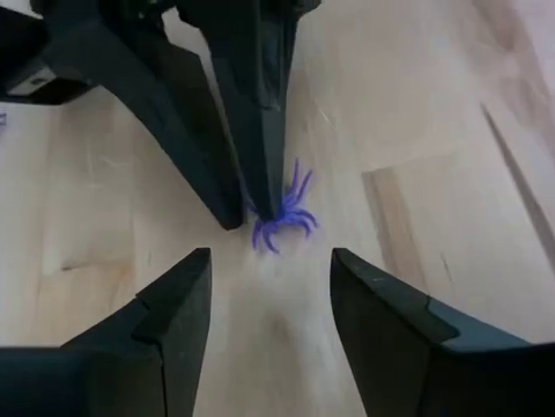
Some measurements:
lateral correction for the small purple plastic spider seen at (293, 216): 0.7 cm to the right
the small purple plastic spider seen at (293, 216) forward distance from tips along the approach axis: 2.7 cm
